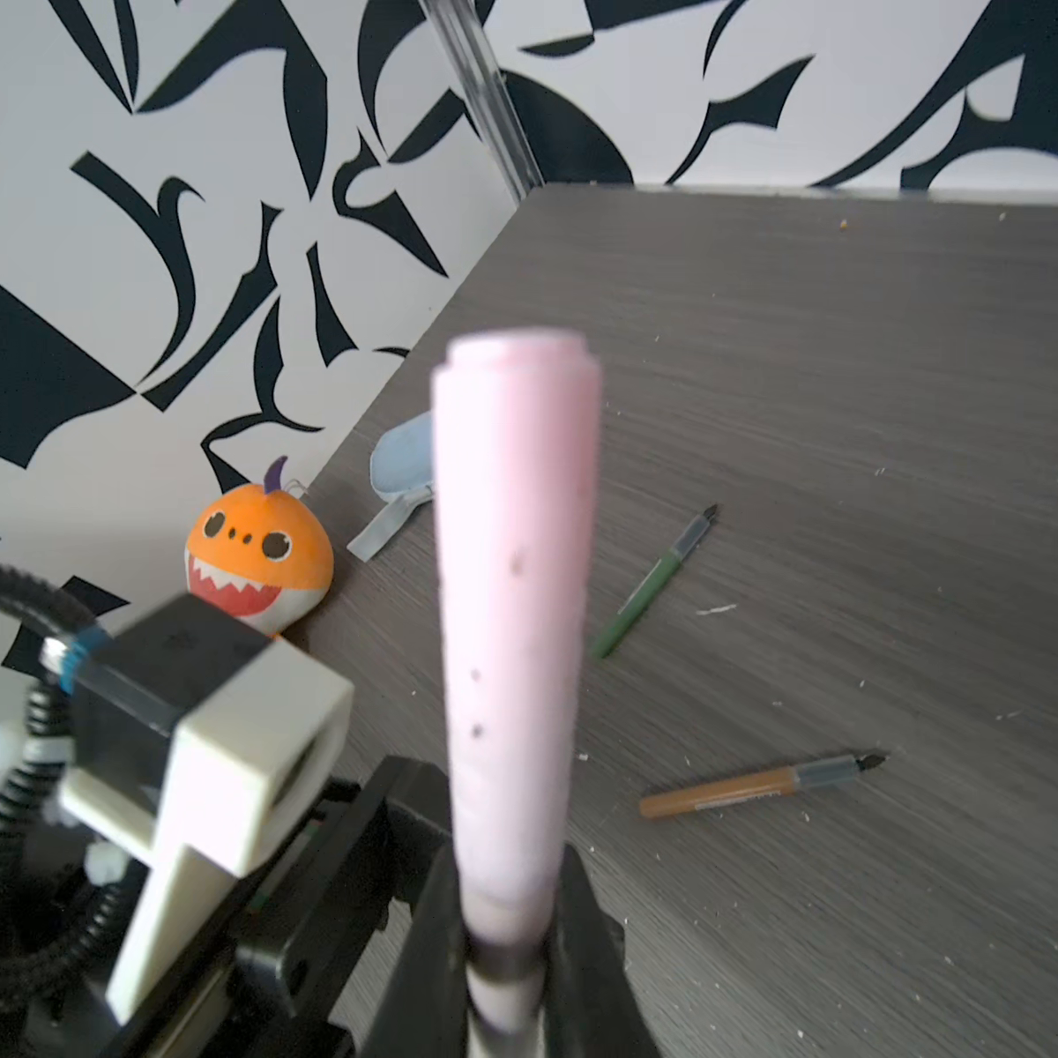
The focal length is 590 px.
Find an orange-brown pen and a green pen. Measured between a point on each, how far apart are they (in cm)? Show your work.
Orange-brown pen: at (823, 773), depth ≈ 29.6 cm
Green pen: at (694, 534), depth ≈ 39.0 cm
Difference across the image ≈ 11.7 cm
Depth difference = 39.0 − 29.6 = 9.4 cm
Distance = √(difference across the image² + depth difference²) = √(11.7² + 9.4²) = 15.0 cm
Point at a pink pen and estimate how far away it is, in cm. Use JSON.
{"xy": [517, 383], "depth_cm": 4.5}
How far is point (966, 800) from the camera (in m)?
0.270
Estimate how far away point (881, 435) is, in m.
0.367
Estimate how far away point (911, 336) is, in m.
0.389
